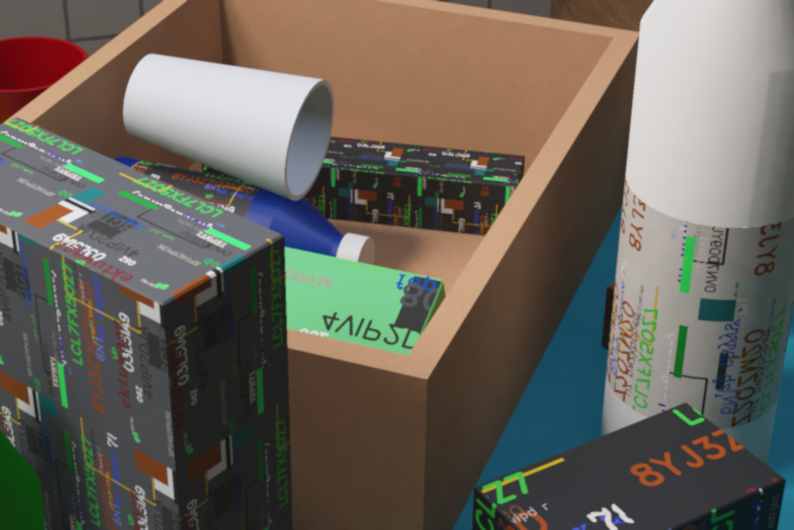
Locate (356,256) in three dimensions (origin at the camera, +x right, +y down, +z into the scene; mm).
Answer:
(-23, -5, 919)

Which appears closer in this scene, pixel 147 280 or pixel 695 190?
pixel 147 280

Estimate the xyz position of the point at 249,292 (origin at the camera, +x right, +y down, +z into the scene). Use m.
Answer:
(-0.053, 0.010, 0.574)

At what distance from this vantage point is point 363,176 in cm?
102.0

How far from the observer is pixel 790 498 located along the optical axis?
0.81 metres

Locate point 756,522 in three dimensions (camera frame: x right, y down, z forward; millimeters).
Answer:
(157, 113, 707)

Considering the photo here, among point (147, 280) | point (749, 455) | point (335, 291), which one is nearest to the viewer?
point (147, 280)

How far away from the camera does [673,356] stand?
0.78 meters

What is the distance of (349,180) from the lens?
1023 millimetres

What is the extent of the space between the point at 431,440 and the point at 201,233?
0.611 feet

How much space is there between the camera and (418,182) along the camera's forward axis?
1014 millimetres

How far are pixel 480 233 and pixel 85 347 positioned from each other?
0.48m

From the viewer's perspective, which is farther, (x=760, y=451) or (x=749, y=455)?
(x=760, y=451)

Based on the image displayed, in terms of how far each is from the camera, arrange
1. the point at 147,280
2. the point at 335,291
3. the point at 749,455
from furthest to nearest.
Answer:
the point at 335,291 > the point at 749,455 > the point at 147,280

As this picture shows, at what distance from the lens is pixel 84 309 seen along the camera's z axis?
1.873ft

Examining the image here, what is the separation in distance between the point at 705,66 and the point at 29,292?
0.30 meters

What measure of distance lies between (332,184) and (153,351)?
18.98 inches

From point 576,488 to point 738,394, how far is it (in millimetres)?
131

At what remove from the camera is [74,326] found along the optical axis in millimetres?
580

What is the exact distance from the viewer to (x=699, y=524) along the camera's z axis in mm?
684

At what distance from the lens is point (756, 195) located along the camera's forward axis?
28.63 inches

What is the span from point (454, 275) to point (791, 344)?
0.20 m

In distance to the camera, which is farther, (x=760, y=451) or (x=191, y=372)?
(x=760, y=451)
